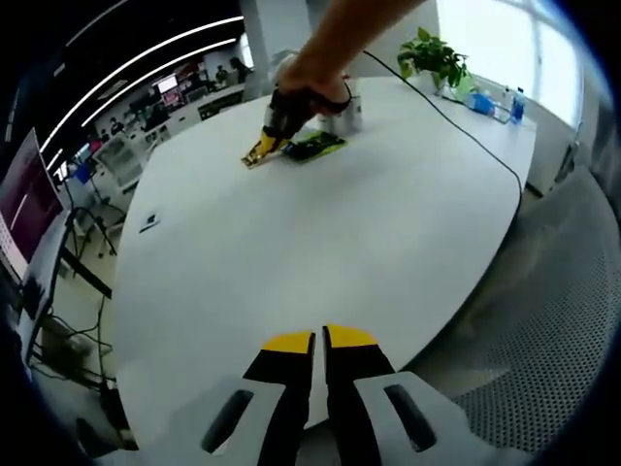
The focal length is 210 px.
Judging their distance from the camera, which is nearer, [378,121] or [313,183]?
[313,183]

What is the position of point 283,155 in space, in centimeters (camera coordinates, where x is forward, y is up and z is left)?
(37.2, 14.7, 5.8)

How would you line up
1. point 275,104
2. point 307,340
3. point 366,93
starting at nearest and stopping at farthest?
point 307,340, point 275,104, point 366,93

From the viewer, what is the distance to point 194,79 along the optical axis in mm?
3103

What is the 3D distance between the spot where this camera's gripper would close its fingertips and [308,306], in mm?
57

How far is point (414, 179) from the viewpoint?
10.96 inches

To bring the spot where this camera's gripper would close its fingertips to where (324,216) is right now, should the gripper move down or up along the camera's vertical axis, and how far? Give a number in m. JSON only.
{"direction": "up", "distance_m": 0.071}

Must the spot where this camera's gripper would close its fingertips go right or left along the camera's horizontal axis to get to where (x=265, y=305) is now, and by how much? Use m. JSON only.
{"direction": "left", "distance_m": 0.044}

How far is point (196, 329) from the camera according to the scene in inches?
6.73

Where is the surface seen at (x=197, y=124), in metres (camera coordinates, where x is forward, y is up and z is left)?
(0.804, 0.540, 0.585)

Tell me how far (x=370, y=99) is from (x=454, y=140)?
1.276ft

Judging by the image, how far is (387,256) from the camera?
20.1 centimetres

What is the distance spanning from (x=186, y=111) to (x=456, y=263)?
2.500 m

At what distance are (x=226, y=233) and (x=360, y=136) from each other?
326 mm

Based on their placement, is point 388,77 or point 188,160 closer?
point 188,160

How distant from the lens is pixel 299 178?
31.2cm

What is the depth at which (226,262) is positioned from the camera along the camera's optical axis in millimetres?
224

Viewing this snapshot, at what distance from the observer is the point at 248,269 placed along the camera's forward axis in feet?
0.702

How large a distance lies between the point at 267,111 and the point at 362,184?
0.190 meters

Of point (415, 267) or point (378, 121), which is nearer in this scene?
point (415, 267)

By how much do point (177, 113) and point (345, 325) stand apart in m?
2.862

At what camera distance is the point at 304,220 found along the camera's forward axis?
0.820 ft

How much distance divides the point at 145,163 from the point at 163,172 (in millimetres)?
1271

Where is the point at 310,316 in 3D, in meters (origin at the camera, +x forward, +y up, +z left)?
(0.173, -0.074, 0.004)

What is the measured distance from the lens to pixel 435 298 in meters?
0.162

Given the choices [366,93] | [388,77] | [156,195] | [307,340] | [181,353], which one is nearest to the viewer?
[307,340]

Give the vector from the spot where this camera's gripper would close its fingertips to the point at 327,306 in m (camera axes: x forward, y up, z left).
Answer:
(0.053, -0.015, -0.014)
